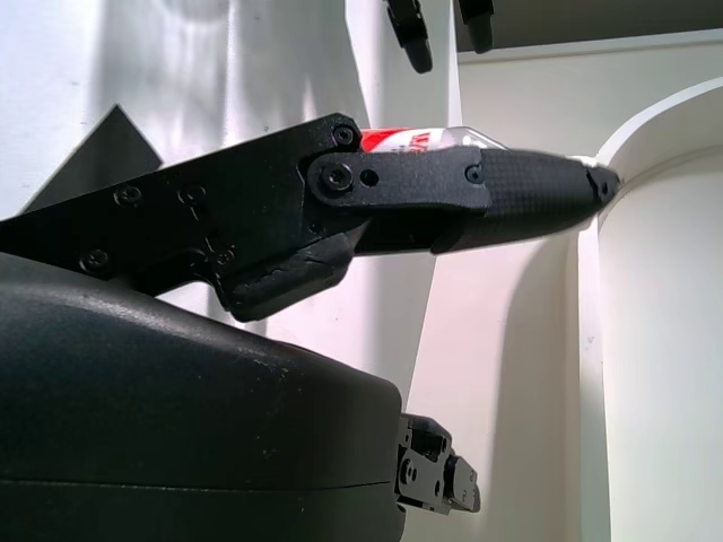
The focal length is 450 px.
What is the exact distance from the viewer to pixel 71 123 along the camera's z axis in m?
0.149

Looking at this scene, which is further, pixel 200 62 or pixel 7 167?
pixel 200 62

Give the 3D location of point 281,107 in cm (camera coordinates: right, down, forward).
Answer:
(-5.5, -10.2, 27.4)

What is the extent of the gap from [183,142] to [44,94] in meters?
0.060

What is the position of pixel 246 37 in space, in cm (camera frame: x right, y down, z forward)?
(-6.8, -12.9, 24.2)

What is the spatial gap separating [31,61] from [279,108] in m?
0.147

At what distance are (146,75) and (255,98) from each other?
0.077 metres

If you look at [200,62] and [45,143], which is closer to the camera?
[45,143]

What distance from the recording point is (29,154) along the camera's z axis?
13.8 cm

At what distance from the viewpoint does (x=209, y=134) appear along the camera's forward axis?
213 mm

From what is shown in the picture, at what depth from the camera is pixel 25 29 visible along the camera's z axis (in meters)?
0.135

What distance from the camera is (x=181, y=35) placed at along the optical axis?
19.4cm

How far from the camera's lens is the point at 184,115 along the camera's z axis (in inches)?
7.75

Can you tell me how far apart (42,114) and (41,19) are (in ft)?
0.096

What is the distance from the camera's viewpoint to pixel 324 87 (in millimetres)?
330

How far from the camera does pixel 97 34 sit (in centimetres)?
15.7

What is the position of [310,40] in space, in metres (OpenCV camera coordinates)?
(-0.043, -0.163, 0.309)

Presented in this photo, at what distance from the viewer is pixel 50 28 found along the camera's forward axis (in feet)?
0.466

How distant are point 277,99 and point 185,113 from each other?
8.3 centimetres

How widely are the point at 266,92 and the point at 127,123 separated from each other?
0.106 m
